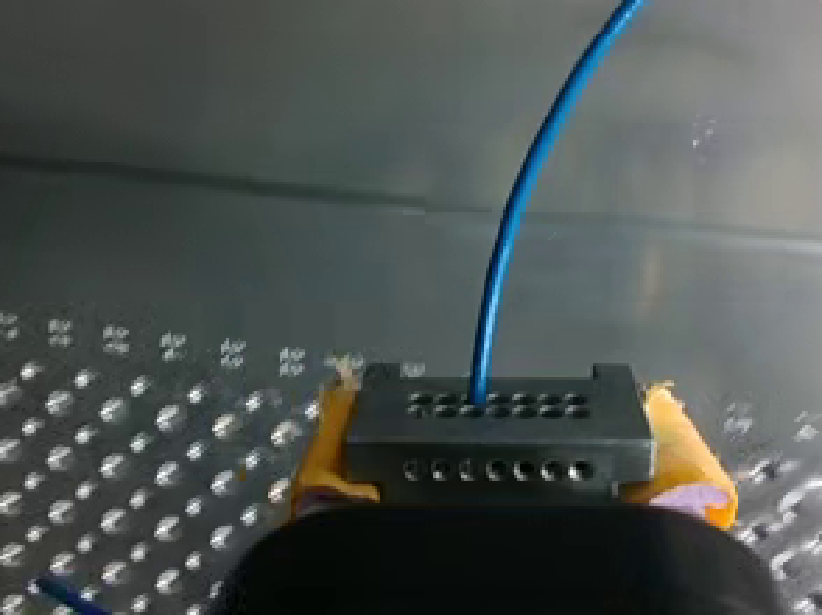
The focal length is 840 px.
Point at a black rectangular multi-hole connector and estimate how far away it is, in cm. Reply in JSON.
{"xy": [549, 445], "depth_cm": 10.8}
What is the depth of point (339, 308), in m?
0.263
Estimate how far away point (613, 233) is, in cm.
24.6
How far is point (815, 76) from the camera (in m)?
0.230
